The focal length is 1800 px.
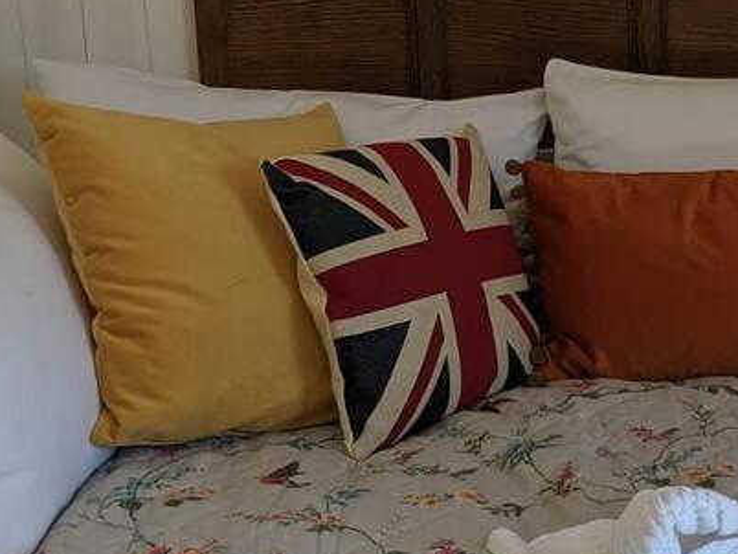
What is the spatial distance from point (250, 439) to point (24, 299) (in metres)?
0.37

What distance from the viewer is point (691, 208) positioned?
2529 millimetres

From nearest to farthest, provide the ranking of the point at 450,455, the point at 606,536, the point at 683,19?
the point at 606,536 < the point at 450,455 < the point at 683,19

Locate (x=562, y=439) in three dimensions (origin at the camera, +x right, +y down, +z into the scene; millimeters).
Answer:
(252, 211, 2338)

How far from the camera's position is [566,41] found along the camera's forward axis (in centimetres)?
298

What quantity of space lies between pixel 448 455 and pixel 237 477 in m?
0.27

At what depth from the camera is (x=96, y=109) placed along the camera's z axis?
2448 millimetres

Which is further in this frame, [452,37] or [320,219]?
[452,37]

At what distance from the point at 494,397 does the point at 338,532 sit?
50 cm

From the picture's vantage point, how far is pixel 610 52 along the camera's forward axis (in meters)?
2.97

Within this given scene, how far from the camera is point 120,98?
2762 mm

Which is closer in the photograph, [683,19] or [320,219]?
[320,219]

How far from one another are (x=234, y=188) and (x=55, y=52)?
75 centimetres

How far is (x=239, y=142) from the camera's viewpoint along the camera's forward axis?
2527 millimetres

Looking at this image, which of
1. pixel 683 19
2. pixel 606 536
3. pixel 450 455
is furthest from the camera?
pixel 683 19

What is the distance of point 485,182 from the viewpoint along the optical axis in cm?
260

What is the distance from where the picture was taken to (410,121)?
9.13 ft

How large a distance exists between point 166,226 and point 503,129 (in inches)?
25.4

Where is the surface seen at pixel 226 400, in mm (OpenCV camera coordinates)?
(-184, 161, 2378)

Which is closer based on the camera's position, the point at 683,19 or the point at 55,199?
the point at 55,199

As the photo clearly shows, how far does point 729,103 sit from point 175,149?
0.85 m

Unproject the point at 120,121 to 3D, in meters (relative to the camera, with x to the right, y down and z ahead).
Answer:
(-0.33, -0.21, 2.42)

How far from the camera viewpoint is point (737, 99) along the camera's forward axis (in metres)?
2.70
